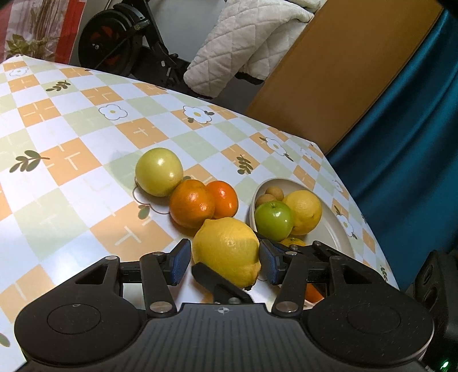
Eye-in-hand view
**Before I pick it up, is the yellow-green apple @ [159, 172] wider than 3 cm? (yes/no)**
yes

